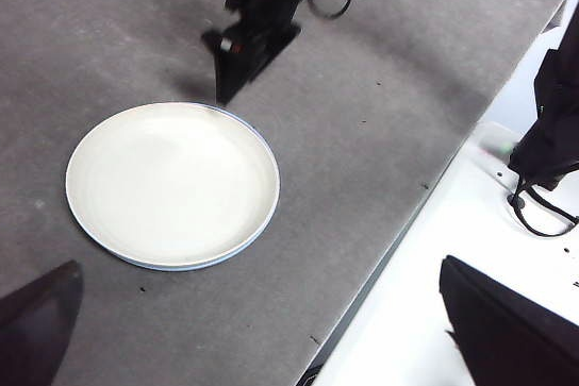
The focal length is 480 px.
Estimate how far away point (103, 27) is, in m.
0.634
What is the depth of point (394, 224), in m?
0.506
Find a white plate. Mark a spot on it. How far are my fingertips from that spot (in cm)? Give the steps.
Where the fingertips would meet: pixel (267, 271), depth ≈ 12.3 cm
White plate: pixel (174, 182), depth ≈ 50.2 cm
Forward = object depth - fingertip depth = 50.2 - 12.3 = 37.9 cm
Right of the fingertips ≈ -9.4 cm
Down from the fingertips ≈ -0.2 cm
Straight-line distance = √(forward² + right² + down²) = √(37.9² + (-9.4)² + (-0.2)²) = 39.0 cm
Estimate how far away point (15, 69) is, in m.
0.571
